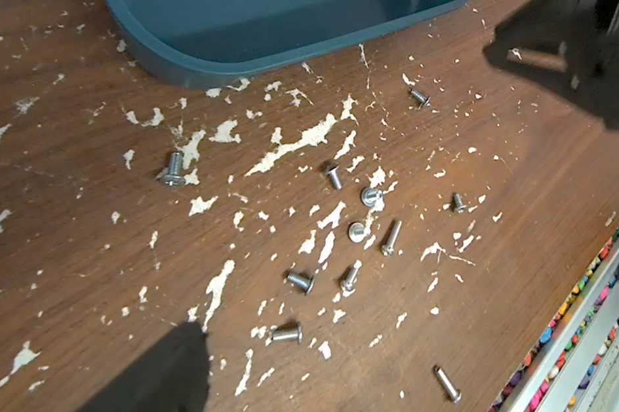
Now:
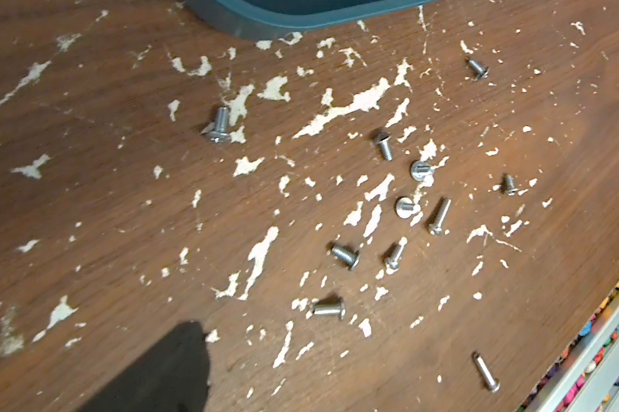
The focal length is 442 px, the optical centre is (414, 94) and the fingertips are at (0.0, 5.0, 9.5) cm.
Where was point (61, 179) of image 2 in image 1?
[22, 231]
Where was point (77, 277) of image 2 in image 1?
[39, 322]
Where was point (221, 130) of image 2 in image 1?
[175, 174]
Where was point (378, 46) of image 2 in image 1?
[323, 86]
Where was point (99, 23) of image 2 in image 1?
[56, 86]
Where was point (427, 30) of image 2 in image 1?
[370, 67]
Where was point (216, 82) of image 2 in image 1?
[168, 131]
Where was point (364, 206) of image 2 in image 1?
[317, 234]
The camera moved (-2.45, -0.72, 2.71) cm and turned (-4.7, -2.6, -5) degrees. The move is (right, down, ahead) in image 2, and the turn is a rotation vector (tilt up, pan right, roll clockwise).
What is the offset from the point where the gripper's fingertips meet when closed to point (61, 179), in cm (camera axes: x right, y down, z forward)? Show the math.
Same point in image 1: (22, 231)
Lens distortion: small, but non-square pixels can throw off triangulation
Depth ≈ 18.6 cm
Right of the camera ≈ -14.9 cm
Down from the camera ≈ 3.4 cm
From the fingertips = (right, down, depth) − fingertips = (-14.9, 3.4, 18.6) − (0.0, 5.0, 9.5) = (-14.9, -1.6, 9.1) cm
If I closed now, would that point be between the fingertips? no
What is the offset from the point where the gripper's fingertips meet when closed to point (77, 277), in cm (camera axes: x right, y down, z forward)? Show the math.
Same point in image 1: (39, 322)
Lens distortion: small, but non-square pixels can throw off triangulation
Depth ≈ 18.4 cm
Right of the camera ≈ -14.1 cm
Down from the camera ≈ 7.2 cm
From the fingertips = (right, down, depth) − fingertips = (-14.1, 7.2, 18.4) − (0.0, 5.0, 9.5) = (-14.1, 2.2, 8.9) cm
If I closed now, would that point be between the fingertips? no
